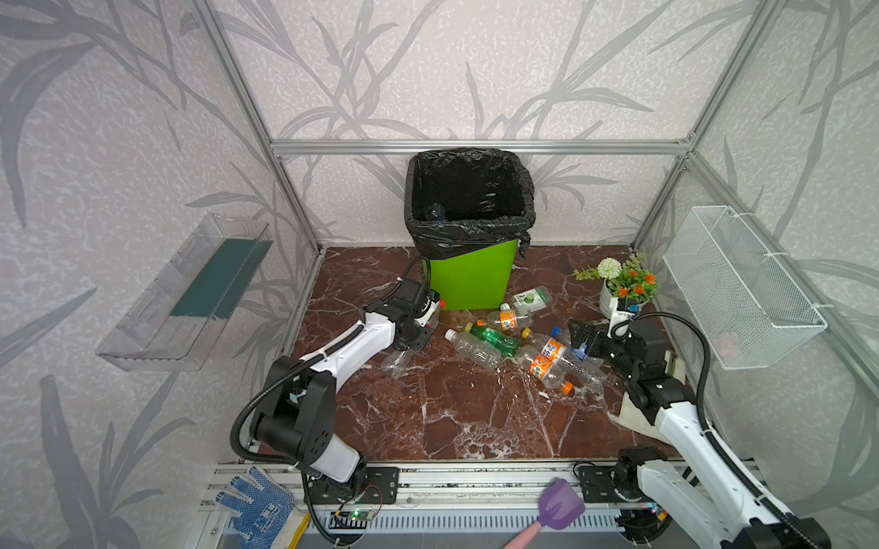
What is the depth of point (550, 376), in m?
0.915
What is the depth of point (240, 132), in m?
0.869
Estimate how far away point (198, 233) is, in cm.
73.2
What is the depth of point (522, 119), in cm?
93.8
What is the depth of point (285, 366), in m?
0.460
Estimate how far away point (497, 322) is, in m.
0.967
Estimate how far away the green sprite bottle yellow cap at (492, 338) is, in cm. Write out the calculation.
Edges: (466, 324), (519, 351)
Physical span ≈ 16.7 cm
Span in the image = √((519 - 466)² + (351 - 324)²) = 59 px
Focal length ≈ 340 px
Depth = focal length · physical span / span in the image = 340 · 16.7 / 59 = 96.2 cm
